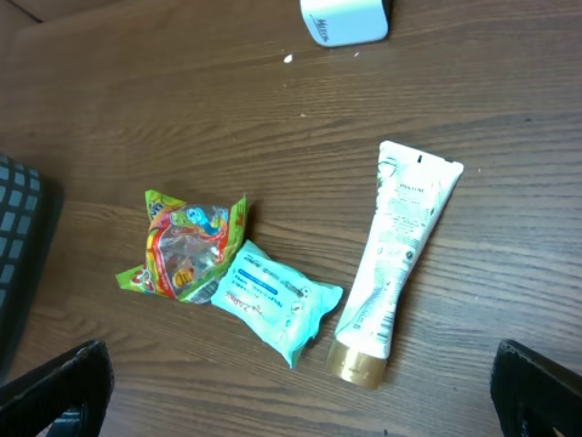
(1) Pixel 331,267 is it farther from camera than pixel 568,333? Write 1 for yes and 0 for no.
Solution: 1
(2) How far is pixel 194,111 beyond pixel 321,308 as seen from the camera?
Solution: 17.8 cm
(3) For this image, is the camera closer to pixel 354,155 or not, when compared with pixel 34,83? Write 1 for yes and 0 for no.
Solution: 1
(4) Say the depth of pixel 23,121.
Solution: 76.8 cm
(5) How distant is pixel 23,121 from pixel 34,83?
Solution: 8.6 cm
(6) From pixel 354,155, how far is pixel 331,267?
Solution: 11.9 cm
